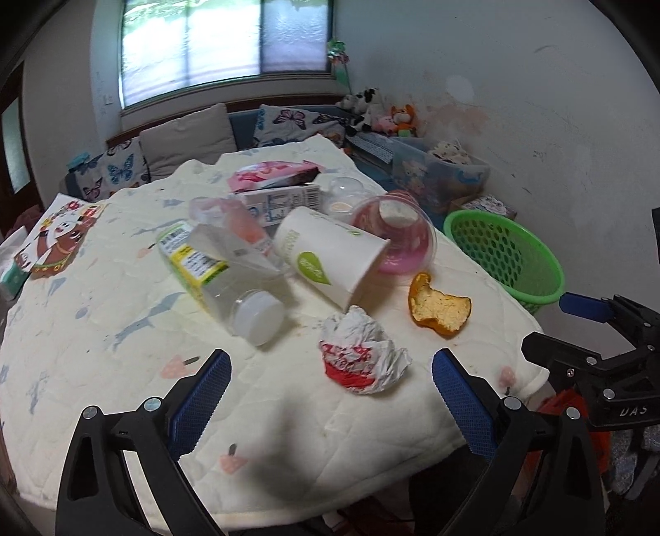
Length of the straight line joining the surface at (282, 439) and the surface at (395, 117)?
(a) 497 mm (b) 1638 mm (c) 273 mm (d) 902 mm
(b)
If I'm looking through this camera, how far away is the surface at (154, 195)?
(a) 297 mm (b) 619 mm (c) 428 mm (d) 205 mm
(c)
Is the surface at (370, 65) less than 3000 mm from the camera?
(a) Yes (b) No
(a)
Depth reading at the surface at (526, 225)?
(a) 575 mm (b) 814 mm (c) 1152 mm
(b)
